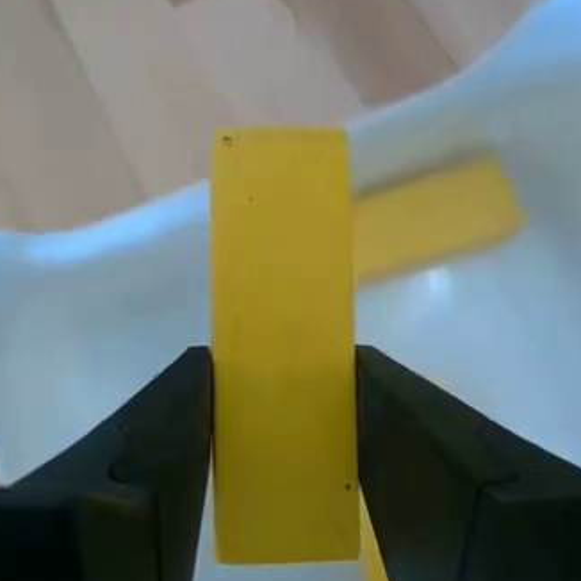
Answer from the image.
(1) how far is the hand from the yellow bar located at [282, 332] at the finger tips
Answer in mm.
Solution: I'd put it at 15 mm.
